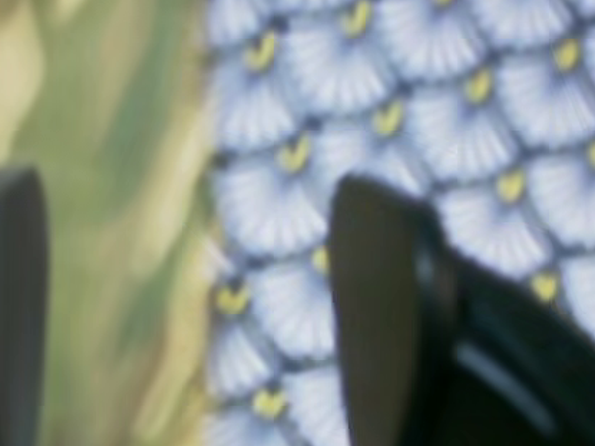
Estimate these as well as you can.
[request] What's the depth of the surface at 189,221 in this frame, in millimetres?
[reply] 206 millimetres, roughly.
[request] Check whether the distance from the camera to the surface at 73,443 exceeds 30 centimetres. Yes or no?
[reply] no
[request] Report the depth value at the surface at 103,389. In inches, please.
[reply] I'd estimate 7.7 inches.
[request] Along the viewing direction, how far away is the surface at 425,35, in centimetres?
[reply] That's 23.1 centimetres.
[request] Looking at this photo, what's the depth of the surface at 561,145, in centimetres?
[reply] Its depth is about 23.8 centimetres.
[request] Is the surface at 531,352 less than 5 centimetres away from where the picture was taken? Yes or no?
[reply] no
